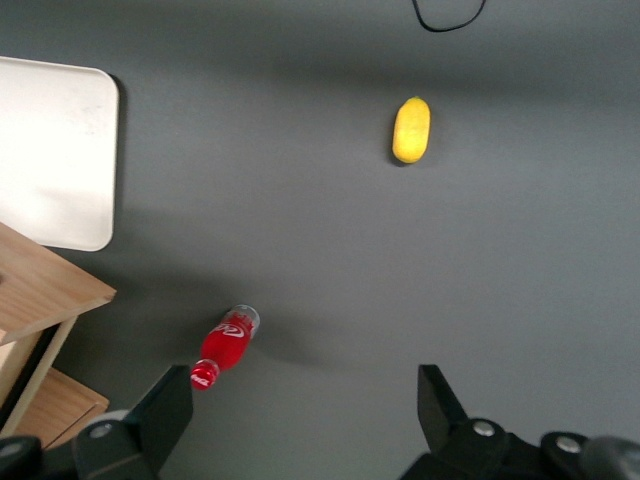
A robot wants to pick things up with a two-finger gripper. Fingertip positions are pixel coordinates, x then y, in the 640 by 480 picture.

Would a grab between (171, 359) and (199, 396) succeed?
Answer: No

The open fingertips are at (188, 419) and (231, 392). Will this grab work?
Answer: No

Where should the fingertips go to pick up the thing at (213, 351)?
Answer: [[192, 351], [234, 371]]

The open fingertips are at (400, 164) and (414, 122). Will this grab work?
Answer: No

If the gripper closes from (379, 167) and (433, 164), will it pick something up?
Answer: No

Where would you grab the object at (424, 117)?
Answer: [[386, 130], [431, 133]]

